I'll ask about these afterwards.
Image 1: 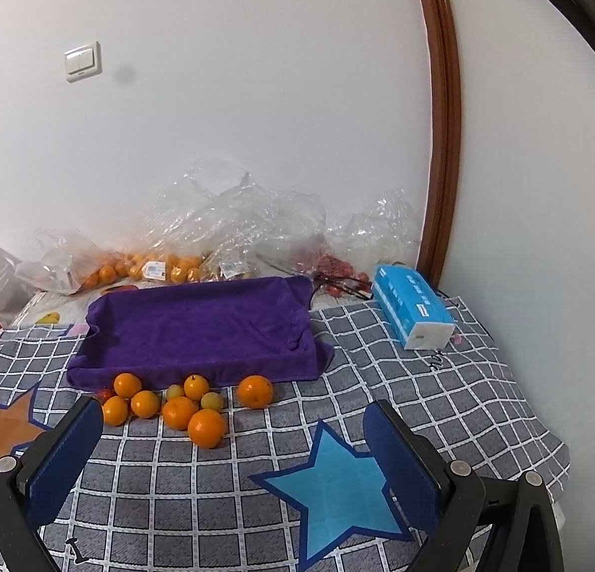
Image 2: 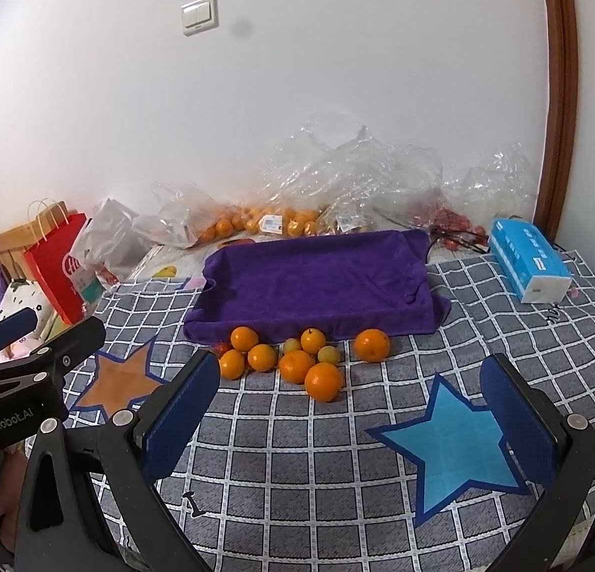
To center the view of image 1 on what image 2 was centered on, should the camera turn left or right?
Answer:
Left
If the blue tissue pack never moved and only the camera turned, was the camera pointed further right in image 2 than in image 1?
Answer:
No
